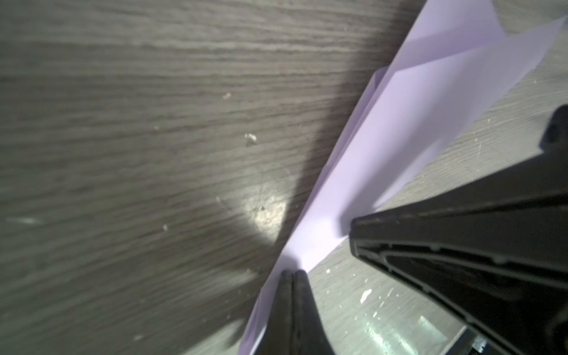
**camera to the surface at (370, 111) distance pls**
3.5 inches

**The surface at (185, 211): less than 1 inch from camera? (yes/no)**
no

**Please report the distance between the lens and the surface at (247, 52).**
2.5 inches

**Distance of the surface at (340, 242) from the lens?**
4.2 inches

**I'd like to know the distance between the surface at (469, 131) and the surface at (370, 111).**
4.8 inches

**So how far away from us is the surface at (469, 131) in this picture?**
6.0 inches

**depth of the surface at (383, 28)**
3.4 inches

